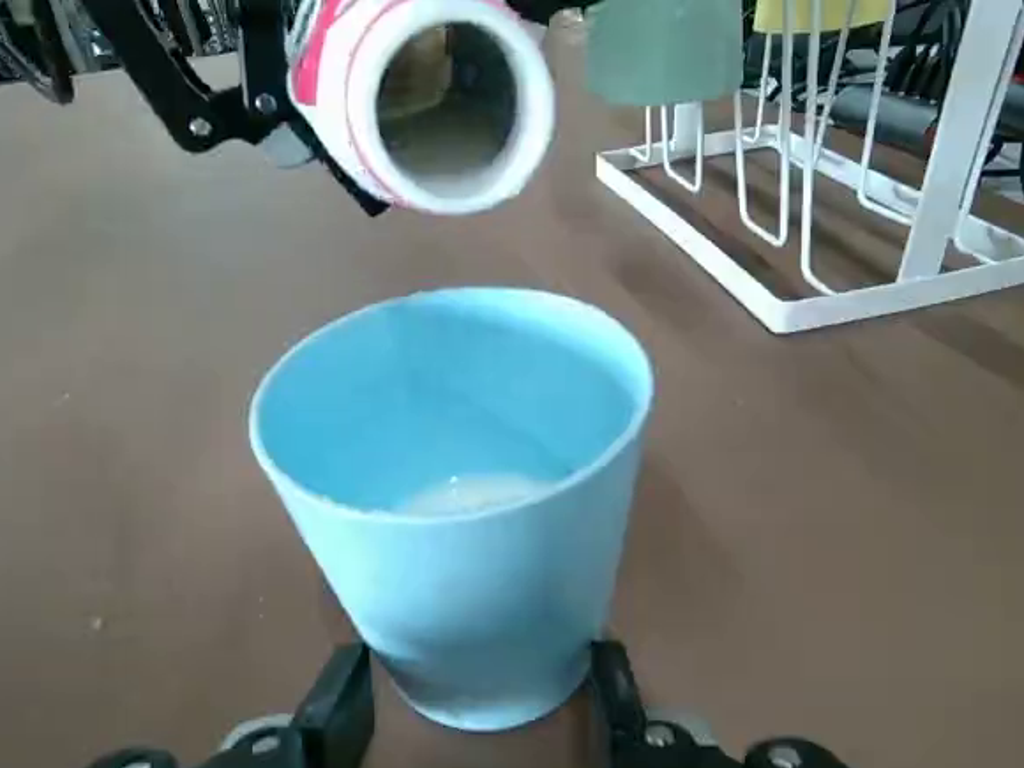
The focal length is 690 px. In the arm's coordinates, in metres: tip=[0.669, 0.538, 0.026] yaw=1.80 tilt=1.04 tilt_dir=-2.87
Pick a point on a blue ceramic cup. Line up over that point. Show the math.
Blue ceramic cup: at (454, 479)
Going straight down, the gripper lands at: (494, 709)
Offset right in the image ≈ -0.007 m
Offset up in the image ≈ 0.040 m
Image right, in the arm's axes = (cos(yaw), sin(yaw)) = (cos(1.80), sin(1.80)) = (-0.227, 0.974)
Image up, in the arm's axes = (-sin(yaw), cos(yaw)) = (-0.974, -0.227)
Move = offset right × image right + offset up × image up = -0.007 × (-0.227, 0.974) + 0.040 × (-0.974, -0.227) = (-0.037, -0.016) m
Goal = tip + move = (0.669, 0.538) + (-0.037, -0.016) = (0.632, 0.522) m
Distance to move = √((-0.037)² + (-0.016)²) = 0.040 m
Lined up before moving (within 0.02 m)? 0.040 ≥ 0.02, so no
